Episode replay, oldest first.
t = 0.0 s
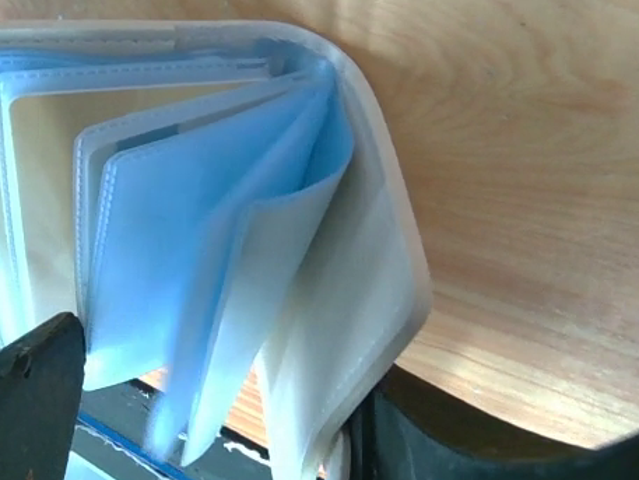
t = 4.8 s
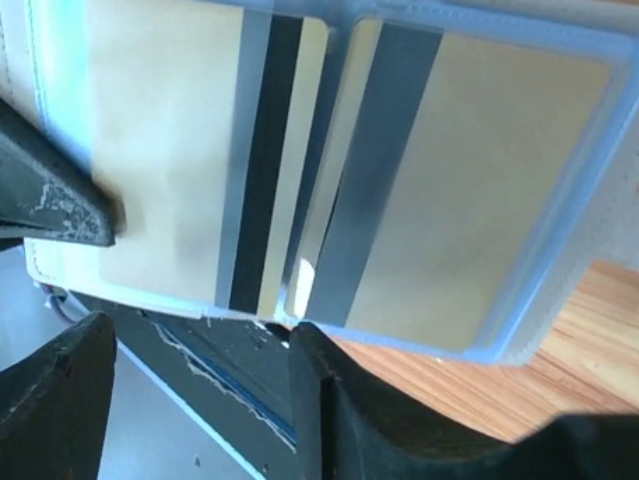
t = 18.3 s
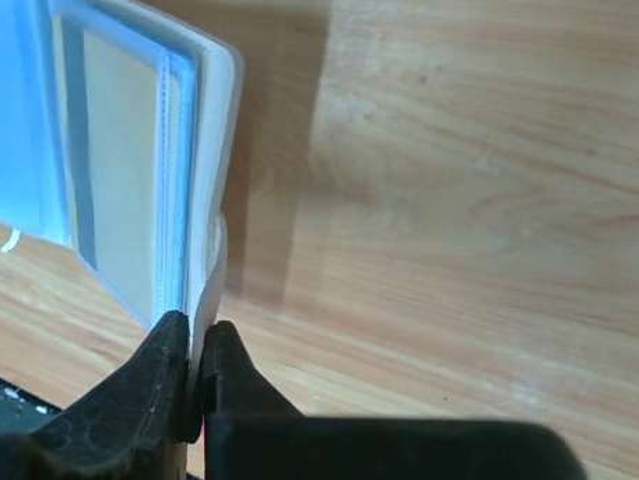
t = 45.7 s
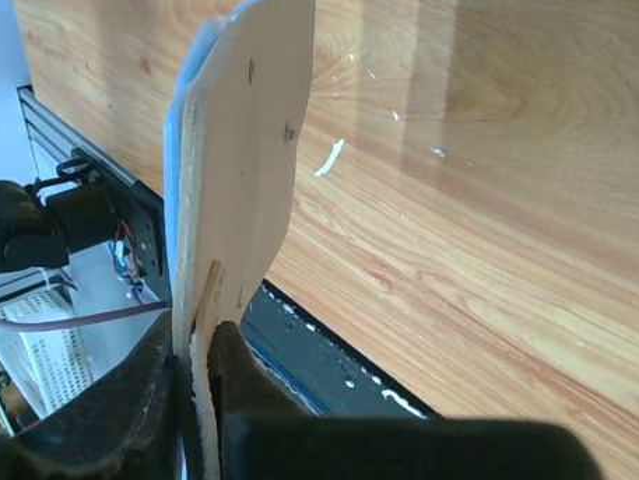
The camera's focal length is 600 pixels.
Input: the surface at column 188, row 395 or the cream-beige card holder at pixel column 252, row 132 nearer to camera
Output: surface at column 188, row 395
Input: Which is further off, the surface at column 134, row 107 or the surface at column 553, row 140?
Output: surface at column 134, row 107
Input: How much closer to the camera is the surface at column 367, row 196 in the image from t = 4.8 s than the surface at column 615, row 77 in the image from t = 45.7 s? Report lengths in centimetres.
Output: 4.8
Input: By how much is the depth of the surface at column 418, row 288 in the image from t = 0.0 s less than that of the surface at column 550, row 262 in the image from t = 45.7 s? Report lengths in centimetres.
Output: 14.1
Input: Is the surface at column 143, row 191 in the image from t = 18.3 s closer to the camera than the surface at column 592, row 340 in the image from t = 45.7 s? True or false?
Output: True
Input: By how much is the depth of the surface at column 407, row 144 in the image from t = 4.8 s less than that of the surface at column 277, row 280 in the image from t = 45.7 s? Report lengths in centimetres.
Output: 25.8
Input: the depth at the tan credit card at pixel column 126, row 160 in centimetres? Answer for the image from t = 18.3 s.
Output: 18.5
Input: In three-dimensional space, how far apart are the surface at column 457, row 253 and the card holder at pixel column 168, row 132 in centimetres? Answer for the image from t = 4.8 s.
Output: 7.8
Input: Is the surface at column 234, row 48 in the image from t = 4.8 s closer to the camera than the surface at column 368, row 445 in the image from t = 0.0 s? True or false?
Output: False
